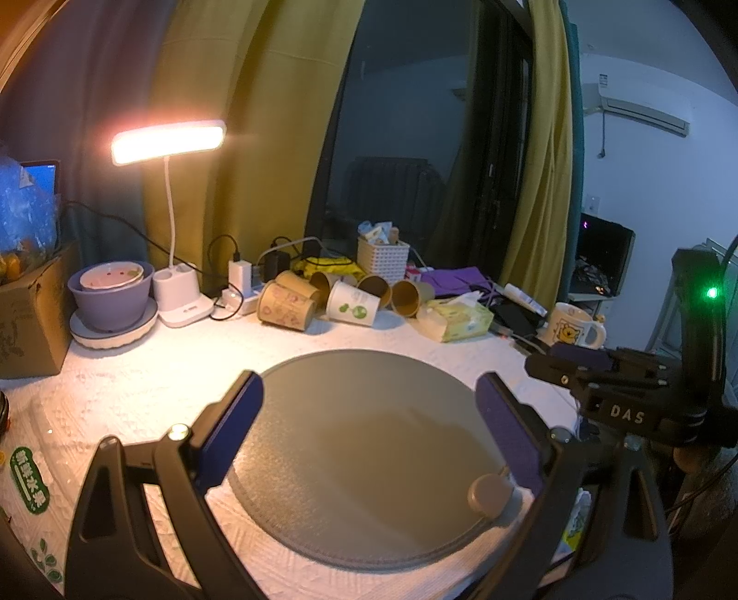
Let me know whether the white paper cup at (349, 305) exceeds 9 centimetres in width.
No.
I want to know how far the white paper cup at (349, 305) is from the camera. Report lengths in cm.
48.5
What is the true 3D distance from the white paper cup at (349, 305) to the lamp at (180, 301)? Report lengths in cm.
30.7
